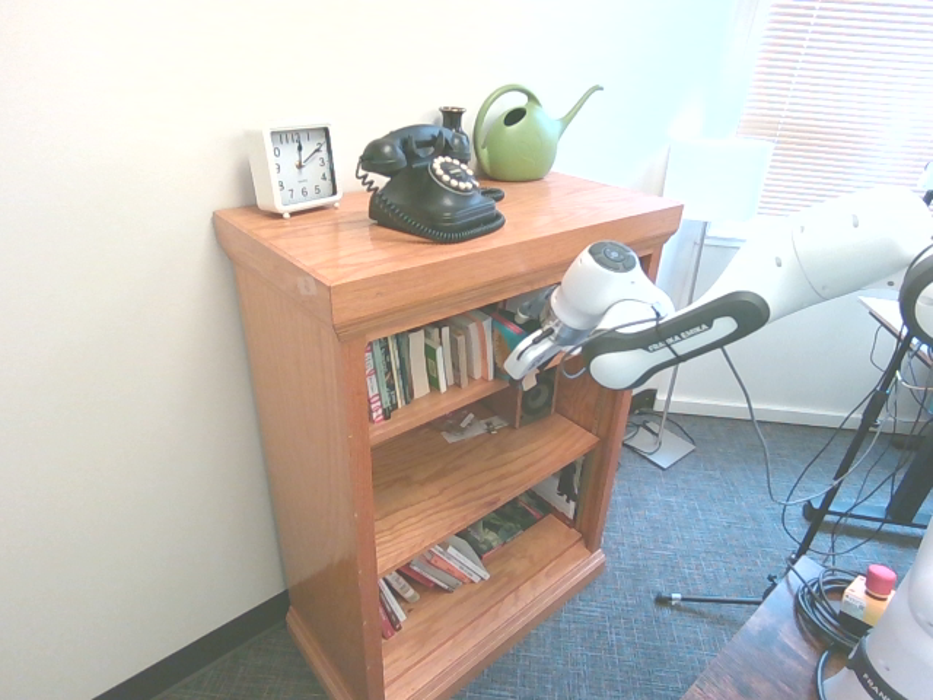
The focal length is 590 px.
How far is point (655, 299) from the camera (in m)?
0.843
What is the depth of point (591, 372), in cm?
82.4
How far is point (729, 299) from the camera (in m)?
0.686
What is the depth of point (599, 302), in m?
0.855
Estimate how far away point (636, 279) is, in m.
0.829
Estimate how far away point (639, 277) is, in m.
0.831
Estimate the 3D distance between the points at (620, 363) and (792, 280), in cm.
22.6
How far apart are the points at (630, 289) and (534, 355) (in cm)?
18.1
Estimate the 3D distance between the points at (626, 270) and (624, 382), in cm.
15.6
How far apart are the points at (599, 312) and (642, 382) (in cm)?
13.1
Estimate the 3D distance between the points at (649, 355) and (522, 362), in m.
0.227
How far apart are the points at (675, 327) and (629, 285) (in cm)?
12.4
